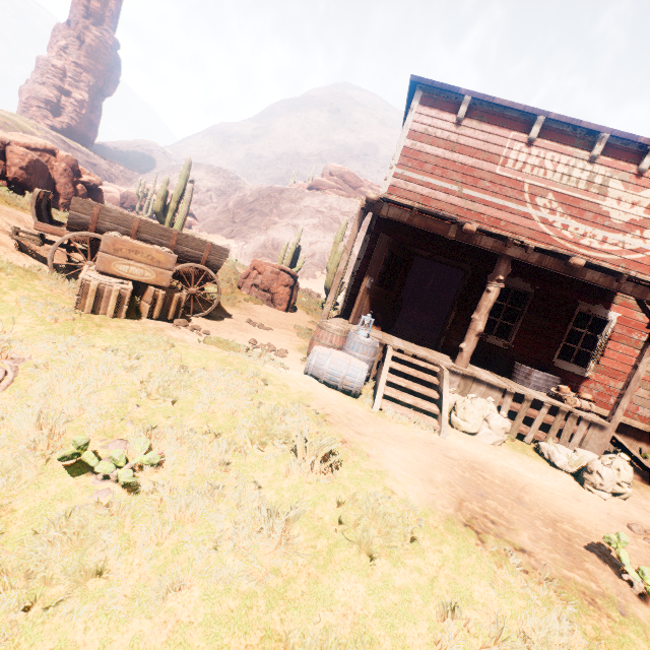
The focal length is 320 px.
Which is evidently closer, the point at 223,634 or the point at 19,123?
the point at 223,634

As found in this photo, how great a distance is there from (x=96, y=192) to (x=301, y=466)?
15.5 meters

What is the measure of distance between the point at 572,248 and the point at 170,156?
285ft

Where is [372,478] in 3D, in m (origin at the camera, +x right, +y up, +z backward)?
(0.51, -1.67, -3.53)

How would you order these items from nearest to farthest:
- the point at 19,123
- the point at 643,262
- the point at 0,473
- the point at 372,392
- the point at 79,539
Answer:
the point at 79,539 → the point at 0,473 → the point at 372,392 → the point at 643,262 → the point at 19,123

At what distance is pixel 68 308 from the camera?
4.56 m

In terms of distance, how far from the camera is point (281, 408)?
13.8 feet

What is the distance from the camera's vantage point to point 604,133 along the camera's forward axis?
7.50 m

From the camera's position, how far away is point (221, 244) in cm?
3809

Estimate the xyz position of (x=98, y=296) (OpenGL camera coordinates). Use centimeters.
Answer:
(-335, 43, -480)

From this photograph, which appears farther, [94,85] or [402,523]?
[94,85]

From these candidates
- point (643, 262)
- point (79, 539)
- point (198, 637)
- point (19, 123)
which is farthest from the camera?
point (19, 123)

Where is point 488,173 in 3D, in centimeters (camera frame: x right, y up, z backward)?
(408, 380, -812)

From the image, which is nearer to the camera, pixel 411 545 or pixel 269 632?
pixel 269 632

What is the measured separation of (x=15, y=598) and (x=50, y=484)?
855 mm

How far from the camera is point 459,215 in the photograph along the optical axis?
8297 mm

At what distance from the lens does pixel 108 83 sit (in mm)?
54969

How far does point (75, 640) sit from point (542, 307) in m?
9.65

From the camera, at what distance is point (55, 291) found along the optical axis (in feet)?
16.1

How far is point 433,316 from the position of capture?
16.2m

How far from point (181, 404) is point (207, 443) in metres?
0.65

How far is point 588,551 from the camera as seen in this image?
3631 millimetres

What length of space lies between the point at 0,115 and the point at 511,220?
5598cm
